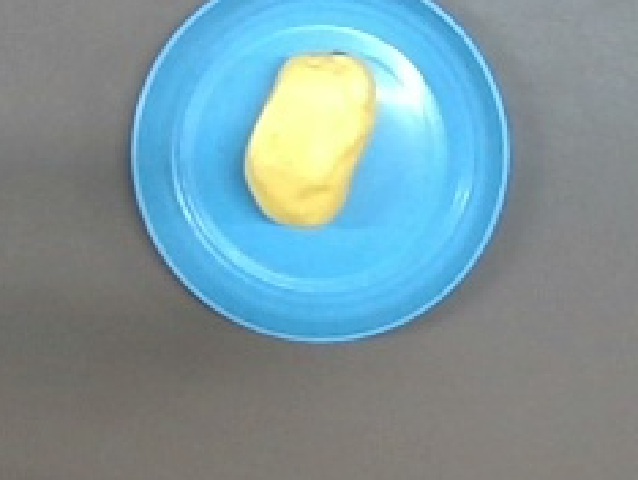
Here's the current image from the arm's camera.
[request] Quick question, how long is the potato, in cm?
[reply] 9.1
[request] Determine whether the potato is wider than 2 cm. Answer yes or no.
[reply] Yes
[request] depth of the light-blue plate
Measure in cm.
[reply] 57.0
